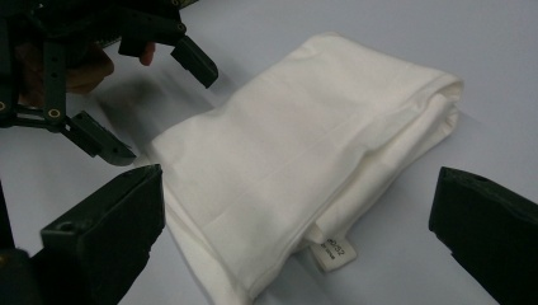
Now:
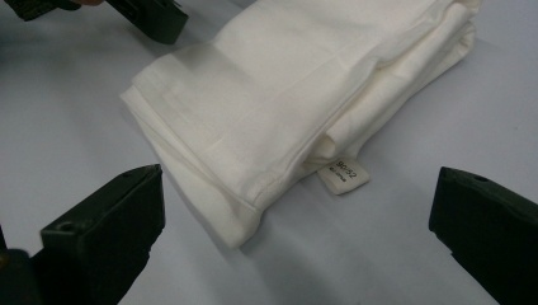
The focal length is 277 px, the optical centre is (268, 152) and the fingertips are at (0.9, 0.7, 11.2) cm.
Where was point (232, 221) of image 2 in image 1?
[231, 295]
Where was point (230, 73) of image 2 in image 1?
[233, 147]
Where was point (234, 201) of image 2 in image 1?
[233, 278]
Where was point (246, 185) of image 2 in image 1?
[243, 270]
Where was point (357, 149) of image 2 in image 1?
[345, 231]
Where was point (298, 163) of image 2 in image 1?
[290, 251]
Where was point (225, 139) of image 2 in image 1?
[226, 214]
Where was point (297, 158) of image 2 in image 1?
[289, 246]
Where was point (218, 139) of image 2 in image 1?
[220, 214]
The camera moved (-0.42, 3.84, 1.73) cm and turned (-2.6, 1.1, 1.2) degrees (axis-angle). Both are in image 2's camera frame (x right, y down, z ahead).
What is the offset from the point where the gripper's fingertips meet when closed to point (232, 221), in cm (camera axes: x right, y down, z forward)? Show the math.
Same point in image 1: (231, 295)
Lens distortion: small
Corrected for the turn = (231, 295) rotated by (2.6, -1.1, -1.2) degrees = (229, 281)
Shift in y = 281 - 221 = 60 px
Pixels from centre = 281 - 152 = 129 px
Depth = (focal length * move down - pixels from centre * move ahead) / shift = (277 * 3.84 - 129 * 1.73) / 60 = (1063.68 - 223.17) / 60 = 840.51 / 60 = 14.0 cm
Right of the camera = (x - centre x) * depth / focal length = (232 - 268) * 14.0 / 277 = -1.8 cm
Down from the camera = (y - centre y) * depth / focal length = (221 - 152) * 14.0 / 277 = 3.5 cm
Offset = (right, down, depth) - fingertips = (-1.8, 3.5, 14.0) - (0.9, 0.7, 11.2) = (-2.7, 2.8, 2.8) cm
Between the fingers? no
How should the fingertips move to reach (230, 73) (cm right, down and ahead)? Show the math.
Same point in image 1: (233, 147)
Lens distortion: small
Corrected for the turn = (233, 147) rotated by (2.6, -1.1, -1.2) degrees = (227, 135)
Shift in y = 135 - 73 = 62 px
Pixels from centre = 135 - 152 = -17 px
Depth = (focal length * move down - pixels from centre * move ahead) / shift = (277 * 3.84 - (-17) * 1.73) / 62 = (1063.68 - (-29.41)) / 62 = 1093.09 / 62 = 17.6 cm
Right of the camera = (x - centre x) * depth / focal length = (230 - 268) * 17.6 / 277 = -2.4 cm
Down from the camera = (y - centre y) * depth / focal length = (73 - 152) * 17.6 / 277 = -5.0 cm
Offset = (right, down, depth) - fingertips = (-2.4, -5.0, 17.6) - (0.9, 0.7, 11.2) = (-3.3, -5.7, 6.4) cm
Between the fingers? no
